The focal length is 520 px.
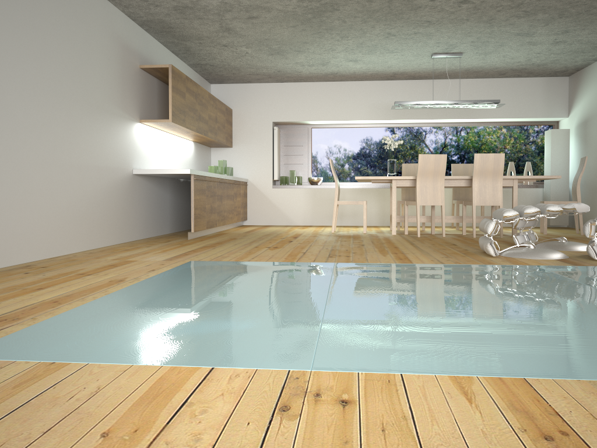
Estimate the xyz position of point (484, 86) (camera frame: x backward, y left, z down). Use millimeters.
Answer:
(-8540, -3068, -2022)

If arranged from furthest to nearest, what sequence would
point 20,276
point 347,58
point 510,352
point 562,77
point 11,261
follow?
point 562,77
point 347,58
point 11,261
point 20,276
point 510,352

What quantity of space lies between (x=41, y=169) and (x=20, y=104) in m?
0.53

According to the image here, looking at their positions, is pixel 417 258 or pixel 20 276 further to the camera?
pixel 417 258

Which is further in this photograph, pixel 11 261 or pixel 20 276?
pixel 11 261

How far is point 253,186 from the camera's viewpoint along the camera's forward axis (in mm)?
8959

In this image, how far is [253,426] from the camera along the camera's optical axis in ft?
3.67

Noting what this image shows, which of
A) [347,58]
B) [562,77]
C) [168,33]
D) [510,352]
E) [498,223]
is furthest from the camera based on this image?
[562,77]

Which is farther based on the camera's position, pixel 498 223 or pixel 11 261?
pixel 498 223

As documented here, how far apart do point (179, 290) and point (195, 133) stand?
4.60 metres

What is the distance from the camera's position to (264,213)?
29.4 feet

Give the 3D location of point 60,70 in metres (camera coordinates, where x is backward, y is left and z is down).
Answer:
(-4.32, 1.99, -1.15)

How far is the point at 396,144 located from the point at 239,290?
16.1 ft

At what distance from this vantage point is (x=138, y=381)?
1.39m

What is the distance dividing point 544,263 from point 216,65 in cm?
553

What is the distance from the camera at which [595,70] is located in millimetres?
7497

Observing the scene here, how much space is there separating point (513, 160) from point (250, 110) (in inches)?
182

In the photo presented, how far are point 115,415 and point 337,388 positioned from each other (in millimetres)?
543

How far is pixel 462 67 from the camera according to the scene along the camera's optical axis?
7.84 metres

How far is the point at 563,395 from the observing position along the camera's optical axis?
1.29 meters

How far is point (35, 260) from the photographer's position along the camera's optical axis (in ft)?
13.1

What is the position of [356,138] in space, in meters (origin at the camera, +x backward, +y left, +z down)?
(-9.19, -1.03, -1.24)

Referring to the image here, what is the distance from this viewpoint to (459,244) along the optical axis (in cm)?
542
